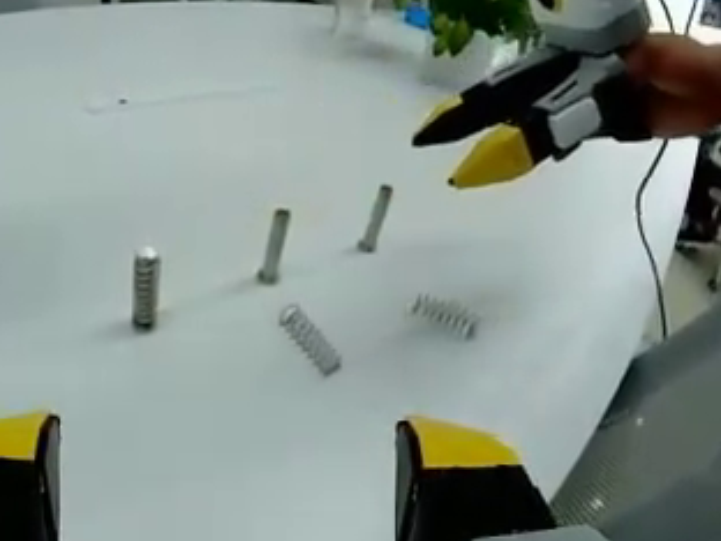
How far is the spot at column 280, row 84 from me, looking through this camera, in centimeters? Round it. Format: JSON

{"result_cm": 69}

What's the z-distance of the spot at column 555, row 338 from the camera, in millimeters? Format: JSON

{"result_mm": 393}

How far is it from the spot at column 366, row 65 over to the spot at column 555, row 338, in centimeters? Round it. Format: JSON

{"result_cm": 69}

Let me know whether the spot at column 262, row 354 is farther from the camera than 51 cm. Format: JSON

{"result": false}

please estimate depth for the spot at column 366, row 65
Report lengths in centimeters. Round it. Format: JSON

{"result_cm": 89}

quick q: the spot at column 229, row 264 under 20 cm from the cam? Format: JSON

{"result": false}

